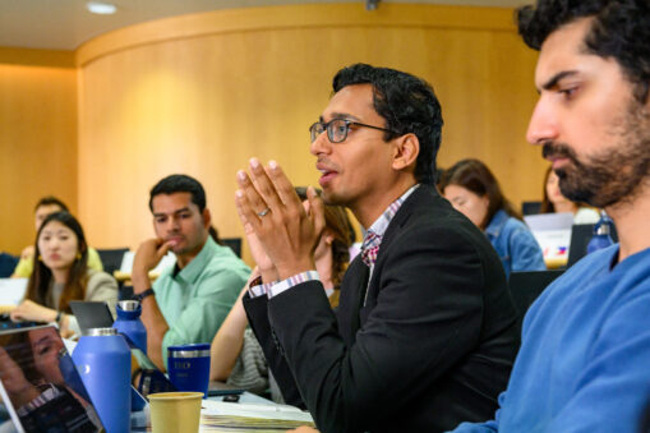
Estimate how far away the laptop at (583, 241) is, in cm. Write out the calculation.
Edge pixels: (567, 264), (617, 237)
Actual size: about 21.4 cm
Size in the image = sqrt((617 - 567)^2 + (264 - 237)^2) = 57 px
Focal length: about 740 px
Distance = focal length * actual size / size in the image = 740 * 21.4 / 57 = 277.8 cm
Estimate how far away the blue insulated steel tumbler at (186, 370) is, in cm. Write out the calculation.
Edge pixels: (204, 343), (204, 397)
Actual size: about 12.1 cm
Size in the image = 397 - 343 = 54 px
Distance = focal length * actual size / size in the image = 740 * 12.1 / 54 = 165.8 cm
